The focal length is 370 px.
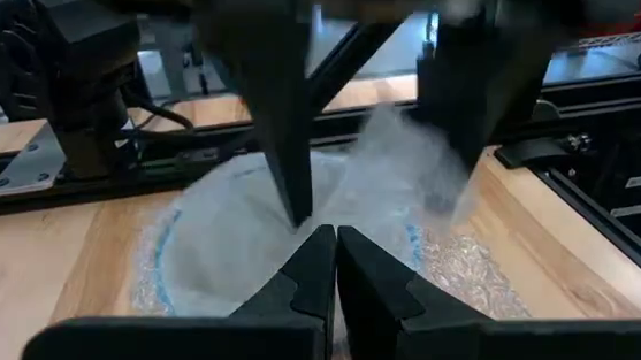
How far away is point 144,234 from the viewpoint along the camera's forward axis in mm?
275

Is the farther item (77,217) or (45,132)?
(45,132)

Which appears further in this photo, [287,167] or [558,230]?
[558,230]

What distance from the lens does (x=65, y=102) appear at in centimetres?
25.3

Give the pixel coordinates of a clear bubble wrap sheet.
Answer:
(233, 244)

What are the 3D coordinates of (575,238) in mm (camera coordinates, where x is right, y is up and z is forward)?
(173, -40, 257)

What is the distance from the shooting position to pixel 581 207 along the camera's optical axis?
0.28 m

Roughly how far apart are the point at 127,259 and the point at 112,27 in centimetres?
15.9

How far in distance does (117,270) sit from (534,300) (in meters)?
0.26

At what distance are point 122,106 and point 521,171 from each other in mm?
336

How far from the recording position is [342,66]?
28.3cm

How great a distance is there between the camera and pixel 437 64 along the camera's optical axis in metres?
0.16

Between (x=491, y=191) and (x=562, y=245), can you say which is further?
(x=491, y=191)

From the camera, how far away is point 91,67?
0.24 metres

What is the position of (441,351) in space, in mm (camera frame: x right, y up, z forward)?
(15, -21, 46)

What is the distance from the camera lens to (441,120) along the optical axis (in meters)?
0.15

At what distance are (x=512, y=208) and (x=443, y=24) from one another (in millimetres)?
181

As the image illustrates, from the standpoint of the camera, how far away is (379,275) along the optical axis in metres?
0.07
